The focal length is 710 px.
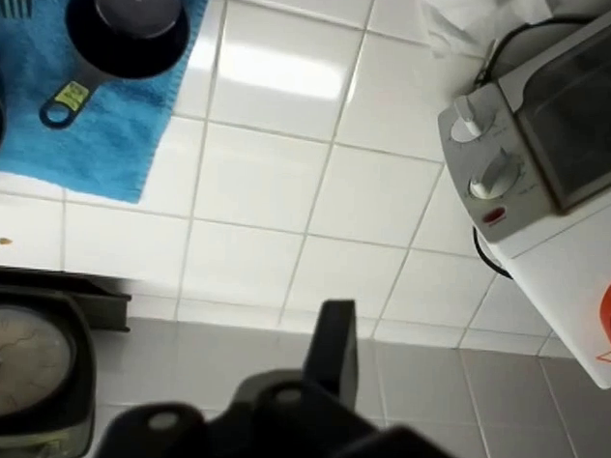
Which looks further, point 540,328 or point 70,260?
point 540,328

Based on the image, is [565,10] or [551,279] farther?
[565,10]

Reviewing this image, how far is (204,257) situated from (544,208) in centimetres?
38.1

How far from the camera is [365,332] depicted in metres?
0.83

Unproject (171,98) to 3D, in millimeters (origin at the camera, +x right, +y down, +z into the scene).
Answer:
(-108, -109, 614)

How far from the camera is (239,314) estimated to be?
79.8cm

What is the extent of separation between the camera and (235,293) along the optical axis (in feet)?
2.55

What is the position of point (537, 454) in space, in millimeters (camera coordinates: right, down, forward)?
(250, 245, 738)

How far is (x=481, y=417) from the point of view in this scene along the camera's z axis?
0.76 m

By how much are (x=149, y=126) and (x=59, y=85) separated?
0.07m

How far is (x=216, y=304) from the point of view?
30.97 inches

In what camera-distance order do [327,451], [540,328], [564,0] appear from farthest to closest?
[540,328]
[564,0]
[327,451]

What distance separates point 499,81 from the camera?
59.3 centimetres

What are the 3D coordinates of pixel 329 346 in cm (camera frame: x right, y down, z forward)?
(0.5, 2.3, 13.6)

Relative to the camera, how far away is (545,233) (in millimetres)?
467

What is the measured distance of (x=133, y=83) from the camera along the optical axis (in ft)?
1.97

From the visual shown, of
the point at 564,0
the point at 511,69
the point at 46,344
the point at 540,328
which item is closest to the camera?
the point at 564,0

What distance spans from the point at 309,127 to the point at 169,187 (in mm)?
143

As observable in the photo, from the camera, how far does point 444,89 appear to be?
0.63 metres

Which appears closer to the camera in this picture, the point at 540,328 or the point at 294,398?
the point at 294,398

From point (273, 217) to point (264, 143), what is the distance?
8.7 centimetres

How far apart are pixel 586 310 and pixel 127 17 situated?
413mm

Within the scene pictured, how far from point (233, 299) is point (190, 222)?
0.370 ft
